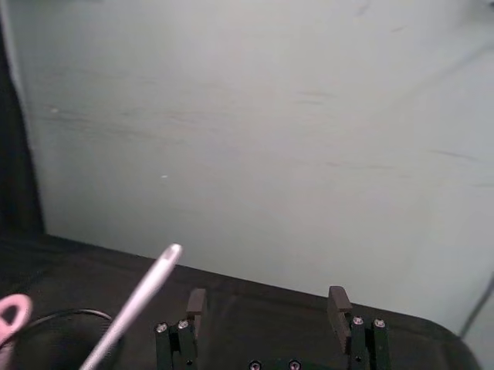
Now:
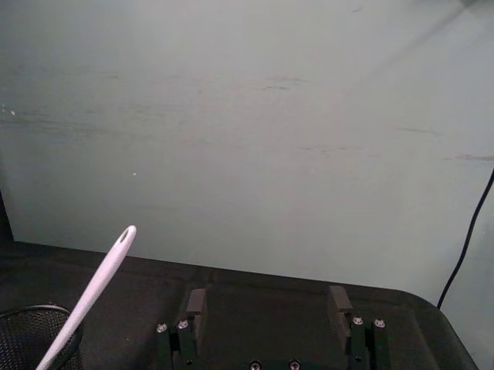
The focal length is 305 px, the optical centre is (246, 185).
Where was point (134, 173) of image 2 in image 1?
[163, 176]
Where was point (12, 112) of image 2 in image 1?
[53, 110]
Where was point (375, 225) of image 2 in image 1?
[398, 245]
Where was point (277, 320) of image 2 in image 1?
[298, 337]
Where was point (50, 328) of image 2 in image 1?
[92, 331]
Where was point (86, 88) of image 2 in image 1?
[123, 91]
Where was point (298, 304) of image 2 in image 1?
[319, 322]
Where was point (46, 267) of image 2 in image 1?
[81, 264]
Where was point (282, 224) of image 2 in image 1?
[303, 236]
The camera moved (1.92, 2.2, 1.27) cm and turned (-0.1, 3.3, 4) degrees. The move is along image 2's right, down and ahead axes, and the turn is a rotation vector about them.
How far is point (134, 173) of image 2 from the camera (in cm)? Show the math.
Match in image 1: (163, 176)
Lens distortion: small
With the camera's turn undone = (163, 176) rotated by (0.1, -3.3, -4) degrees = (143, 182)
Parallax in x = 143 - 134 = 9 px, too small to triangulate
Estimated depth ~ 78.6 cm
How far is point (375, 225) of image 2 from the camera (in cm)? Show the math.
Match in image 1: (398, 245)
Lens distortion: small
With the camera's turn undone = (398, 245) rotated by (0.1, -3.3, -4) degrees = (380, 233)
Parallax in y = 233 - 225 = 8 px, too small to triangulate
Estimated depth ~ 73.8 cm
